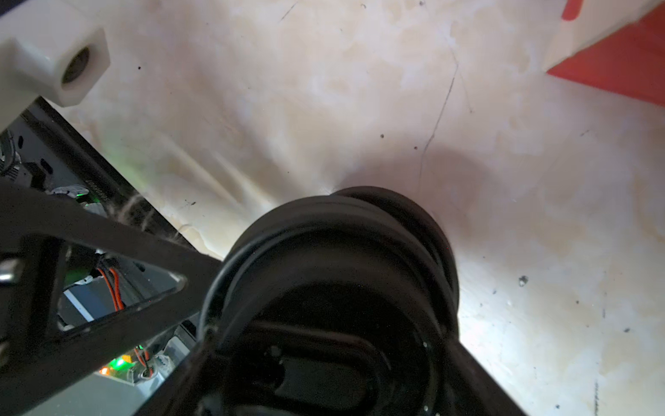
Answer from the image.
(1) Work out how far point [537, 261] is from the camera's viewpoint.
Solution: roughly 137 mm
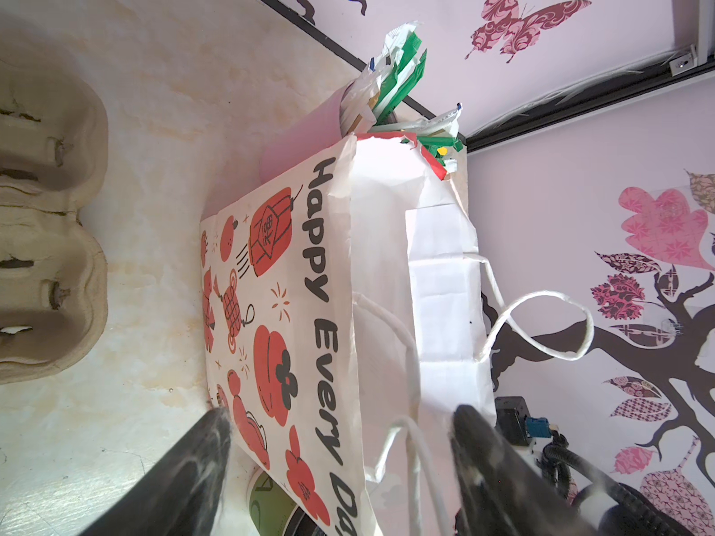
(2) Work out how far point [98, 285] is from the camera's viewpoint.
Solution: roughly 212 mm
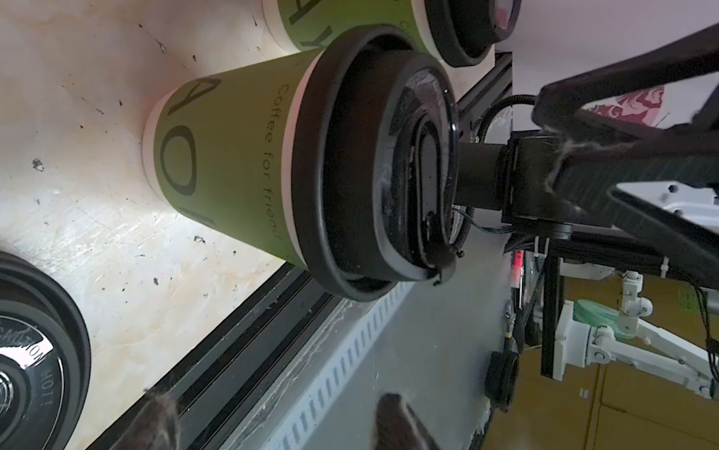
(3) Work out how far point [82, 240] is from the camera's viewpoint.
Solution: roughly 164 mm
